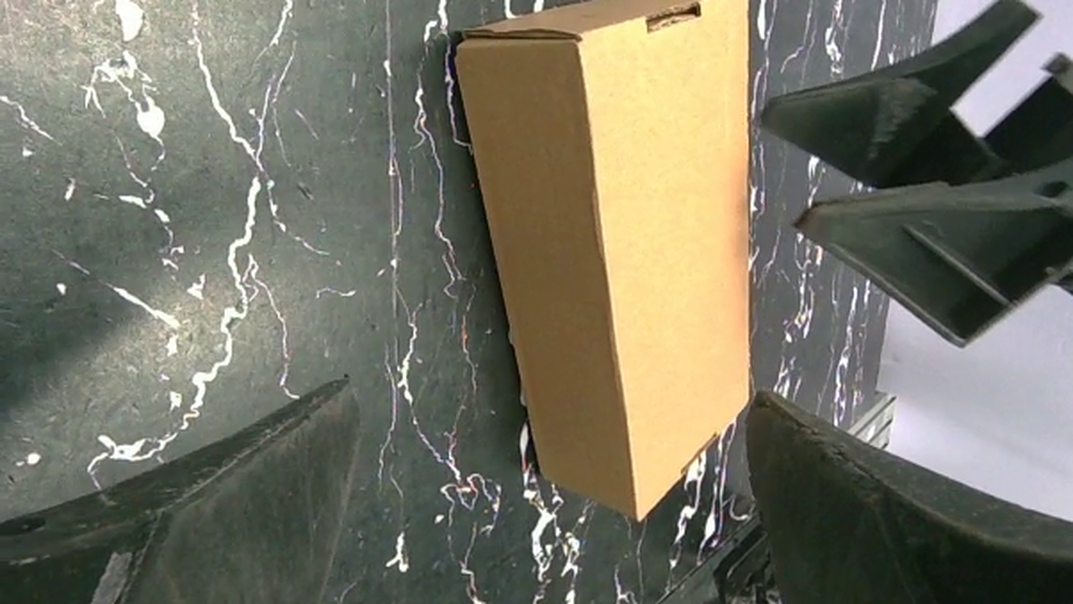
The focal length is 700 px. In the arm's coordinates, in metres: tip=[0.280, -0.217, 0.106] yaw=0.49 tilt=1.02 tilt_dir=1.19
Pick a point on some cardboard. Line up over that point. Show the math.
Cardboard: at (608, 104)
Spot straight below the gripper: (310, 322)
Gap right in the image ≈ 0.070 m
Gap up in the image ≈ 0.061 m
Image right, in the arm's axes = (cos(yaw), sin(yaw)) = (cos(0.49), sin(0.49)) = (0.882, 0.471)
Image up, in the arm's axes = (-sin(yaw), cos(yaw)) = (-0.471, 0.882)
Move = gap right × image right + gap up × image up = 0.070 × (0.882, 0.471) + 0.061 × (-0.471, 0.882) = (0.033, 0.087) m
Goal = tip + move = (0.280, -0.217) + (0.033, 0.087) = (0.313, -0.130) m
Distance to move = √(0.033² + 0.087²) = 0.093 m
Lined up already (within 0.02 m)? 0.093 ≥ 0.02, so no
